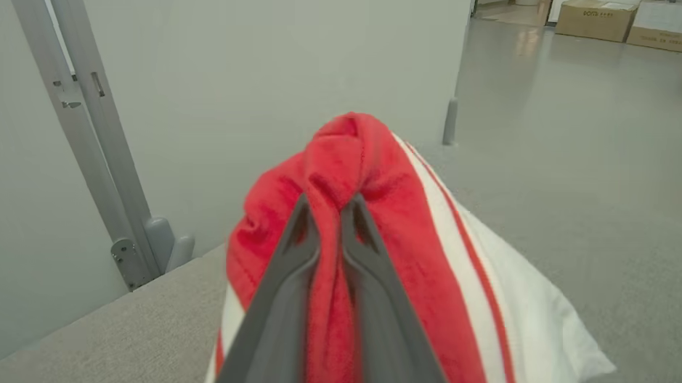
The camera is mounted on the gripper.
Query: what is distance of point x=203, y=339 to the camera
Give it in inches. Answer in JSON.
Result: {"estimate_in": 10.5}
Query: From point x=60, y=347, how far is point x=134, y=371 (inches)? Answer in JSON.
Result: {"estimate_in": 3.0}
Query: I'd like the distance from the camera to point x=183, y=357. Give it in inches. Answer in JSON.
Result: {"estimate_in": 9.9}
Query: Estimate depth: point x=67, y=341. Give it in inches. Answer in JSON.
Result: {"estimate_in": 10.5}
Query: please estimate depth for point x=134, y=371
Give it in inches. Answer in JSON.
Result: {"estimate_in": 9.5}
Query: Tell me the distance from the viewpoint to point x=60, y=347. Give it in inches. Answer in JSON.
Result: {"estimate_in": 10.3}
